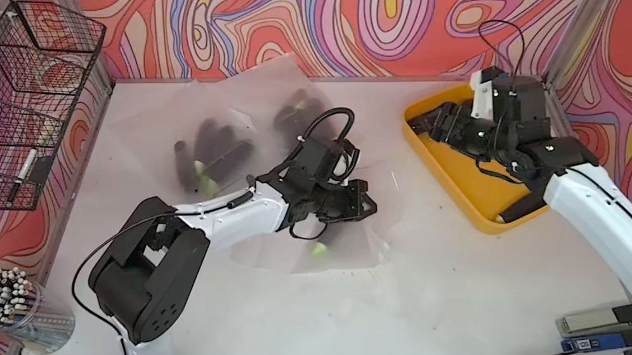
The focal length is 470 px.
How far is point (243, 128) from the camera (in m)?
1.101
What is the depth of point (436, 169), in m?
0.969
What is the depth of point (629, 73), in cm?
97.4
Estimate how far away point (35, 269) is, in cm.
95.2
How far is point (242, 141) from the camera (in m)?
1.057
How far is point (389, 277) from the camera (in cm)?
89.5
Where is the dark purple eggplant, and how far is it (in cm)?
(184, 170), 101.9 cm
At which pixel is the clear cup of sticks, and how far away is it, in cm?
(9, 300), 69.3 cm
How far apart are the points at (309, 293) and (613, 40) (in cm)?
86.2
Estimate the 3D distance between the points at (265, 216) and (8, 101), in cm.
53.6
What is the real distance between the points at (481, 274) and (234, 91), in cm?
71.5
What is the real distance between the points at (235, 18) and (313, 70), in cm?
25.1
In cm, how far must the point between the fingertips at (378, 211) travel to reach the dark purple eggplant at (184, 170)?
43.4
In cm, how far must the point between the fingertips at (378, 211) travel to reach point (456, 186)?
18.4
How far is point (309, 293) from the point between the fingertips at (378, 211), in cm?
20.2
